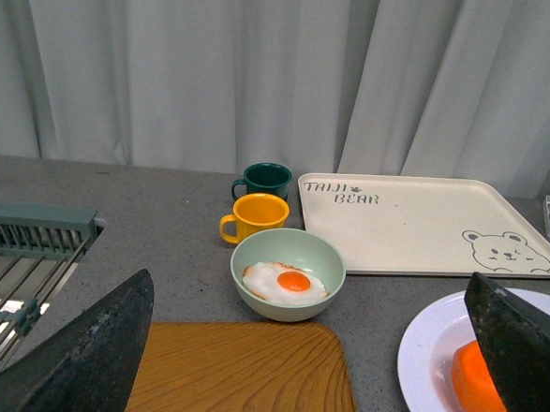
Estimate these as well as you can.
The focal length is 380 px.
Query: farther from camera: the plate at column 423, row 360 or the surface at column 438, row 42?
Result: I think the surface at column 438, row 42.
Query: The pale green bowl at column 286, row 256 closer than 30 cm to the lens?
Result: No.
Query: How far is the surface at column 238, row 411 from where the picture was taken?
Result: It's roughly 0.327 m from the lens.
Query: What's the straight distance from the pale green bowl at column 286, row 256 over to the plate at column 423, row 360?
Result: They're about 0.201 m apart.
